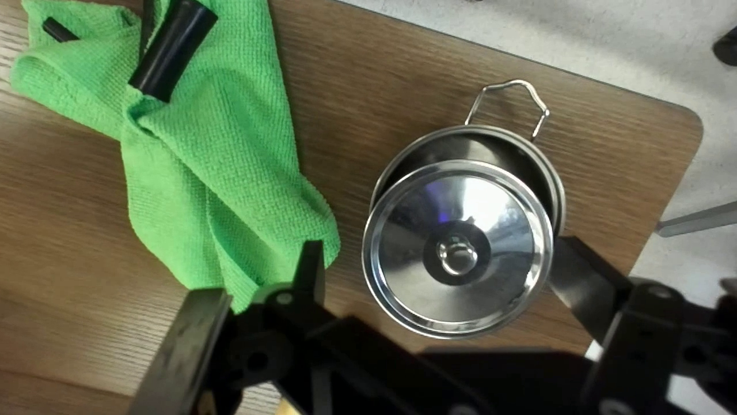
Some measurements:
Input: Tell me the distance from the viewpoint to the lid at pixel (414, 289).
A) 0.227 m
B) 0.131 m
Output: A)
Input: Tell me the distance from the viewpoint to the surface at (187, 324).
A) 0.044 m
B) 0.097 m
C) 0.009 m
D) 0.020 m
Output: B)
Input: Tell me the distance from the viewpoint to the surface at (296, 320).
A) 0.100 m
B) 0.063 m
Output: A)
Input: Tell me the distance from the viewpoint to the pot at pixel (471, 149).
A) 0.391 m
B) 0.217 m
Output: B)
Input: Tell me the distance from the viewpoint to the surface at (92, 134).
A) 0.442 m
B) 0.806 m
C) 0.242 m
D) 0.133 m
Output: C)
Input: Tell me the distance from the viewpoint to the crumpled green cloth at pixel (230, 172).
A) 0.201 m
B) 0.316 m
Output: A)
